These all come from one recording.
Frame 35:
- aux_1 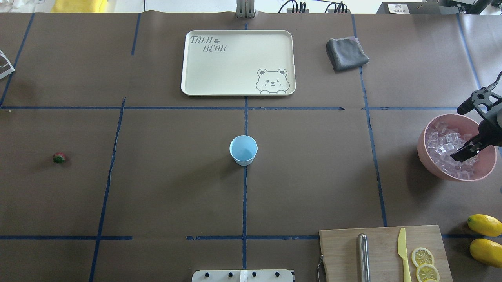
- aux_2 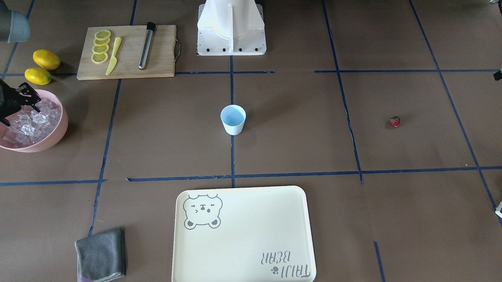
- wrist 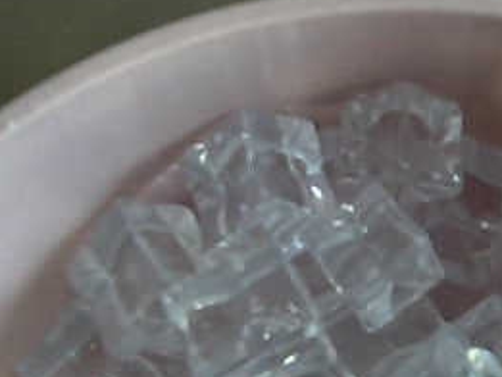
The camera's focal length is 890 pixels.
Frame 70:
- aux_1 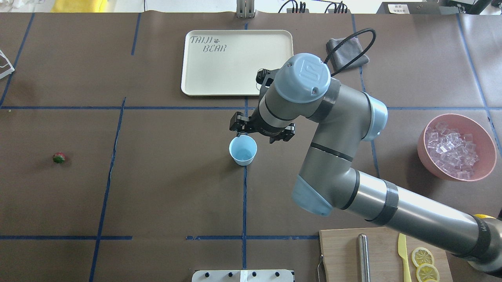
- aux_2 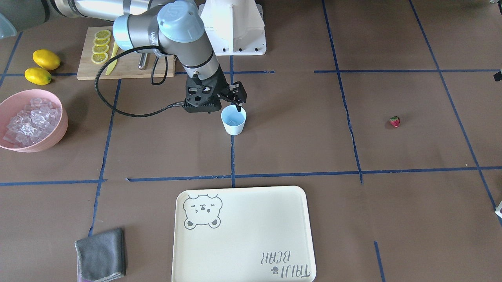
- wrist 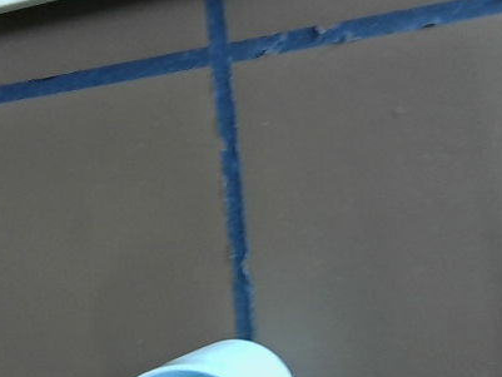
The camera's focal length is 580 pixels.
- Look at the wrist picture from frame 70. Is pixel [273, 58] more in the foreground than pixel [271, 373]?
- Nope
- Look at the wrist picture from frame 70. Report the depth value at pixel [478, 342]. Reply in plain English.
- The picture puts pixel [478, 342] at a depth of 10.3 inches.
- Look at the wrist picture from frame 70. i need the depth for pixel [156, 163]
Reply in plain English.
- The scene depth at pixel [156, 163] is 11.4 inches.
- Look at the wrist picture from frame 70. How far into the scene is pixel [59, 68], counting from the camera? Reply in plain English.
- Looking through the camera, pixel [59, 68] is about 11.8 inches away.
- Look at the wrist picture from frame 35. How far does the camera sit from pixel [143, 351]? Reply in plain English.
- The picture puts pixel [143, 351] at a depth of 7.0 inches.
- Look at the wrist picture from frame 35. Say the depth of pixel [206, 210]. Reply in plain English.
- Pixel [206, 210] appears at a camera distance of 6.9 inches.
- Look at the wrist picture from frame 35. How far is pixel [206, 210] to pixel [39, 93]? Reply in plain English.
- distance from pixel [206, 210] to pixel [39, 93] is roughly 2.1 inches
